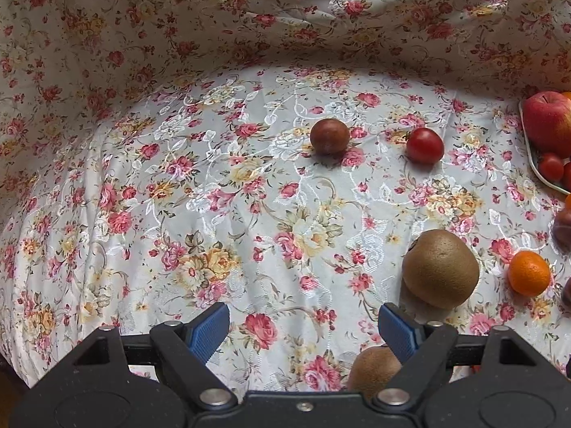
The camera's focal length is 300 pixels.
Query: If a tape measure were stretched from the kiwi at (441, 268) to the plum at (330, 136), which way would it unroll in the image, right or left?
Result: left
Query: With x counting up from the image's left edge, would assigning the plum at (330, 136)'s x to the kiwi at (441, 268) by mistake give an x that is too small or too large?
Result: too small
